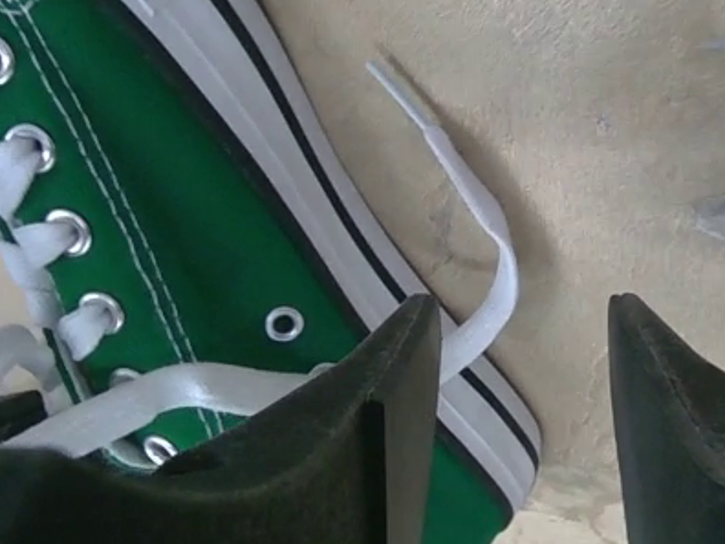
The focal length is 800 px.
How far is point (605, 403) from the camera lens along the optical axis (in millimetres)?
209

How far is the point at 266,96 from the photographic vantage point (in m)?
0.176

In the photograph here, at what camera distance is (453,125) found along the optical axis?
0.555 feet

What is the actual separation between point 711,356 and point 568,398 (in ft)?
0.172

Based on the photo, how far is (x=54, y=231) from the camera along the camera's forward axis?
167mm

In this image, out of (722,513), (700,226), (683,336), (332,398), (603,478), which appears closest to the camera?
(722,513)

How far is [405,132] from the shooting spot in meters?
0.179

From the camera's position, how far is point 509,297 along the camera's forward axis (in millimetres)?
191

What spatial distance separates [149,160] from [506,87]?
0.235 feet

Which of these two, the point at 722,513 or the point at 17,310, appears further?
the point at 17,310

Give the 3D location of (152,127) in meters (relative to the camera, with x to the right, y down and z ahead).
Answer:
(-0.040, -0.028, 0.165)

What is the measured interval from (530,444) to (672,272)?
8.7cm

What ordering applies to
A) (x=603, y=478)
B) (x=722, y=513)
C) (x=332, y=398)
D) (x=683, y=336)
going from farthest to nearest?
1. (x=603, y=478)
2. (x=683, y=336)
3. (x=332, y=398)
4. (x=722, y=513)

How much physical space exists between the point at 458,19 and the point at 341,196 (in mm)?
59

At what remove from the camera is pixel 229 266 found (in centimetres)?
17.8

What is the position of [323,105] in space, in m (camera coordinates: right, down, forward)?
(-0.008, -0.039, 0.189)

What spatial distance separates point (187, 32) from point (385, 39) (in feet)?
0.125

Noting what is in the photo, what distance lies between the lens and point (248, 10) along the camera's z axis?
0.171 meters

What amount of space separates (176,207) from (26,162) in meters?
0.027

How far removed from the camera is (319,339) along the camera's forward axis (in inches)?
7.44

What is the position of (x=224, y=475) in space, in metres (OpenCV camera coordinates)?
(-0.011, 0.017, 0.072)

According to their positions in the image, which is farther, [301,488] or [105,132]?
[105,132]

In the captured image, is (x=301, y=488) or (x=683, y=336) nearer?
(x=301, y=488)
